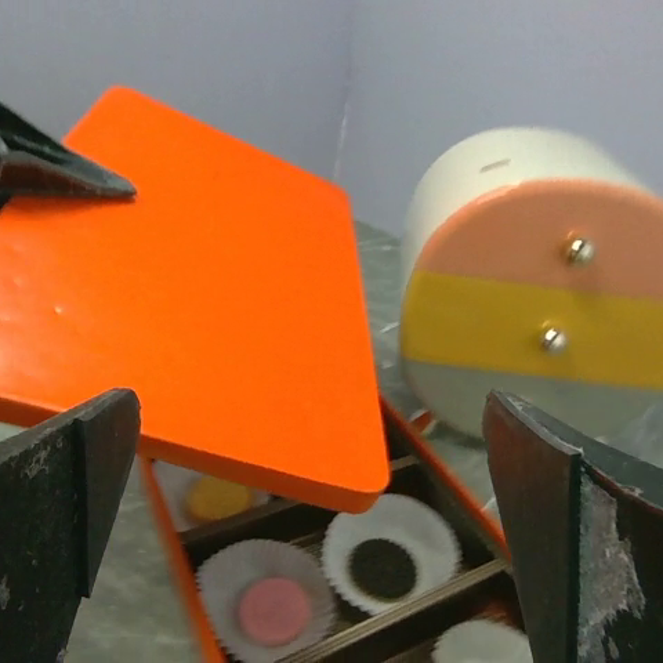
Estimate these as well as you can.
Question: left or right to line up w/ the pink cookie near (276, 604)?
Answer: Left

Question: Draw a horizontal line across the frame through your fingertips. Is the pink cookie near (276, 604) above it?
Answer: No

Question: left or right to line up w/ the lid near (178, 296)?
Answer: Left

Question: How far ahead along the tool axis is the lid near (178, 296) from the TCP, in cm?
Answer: 12.2 cm

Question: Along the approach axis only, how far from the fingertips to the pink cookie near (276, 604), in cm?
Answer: 3.2 cm

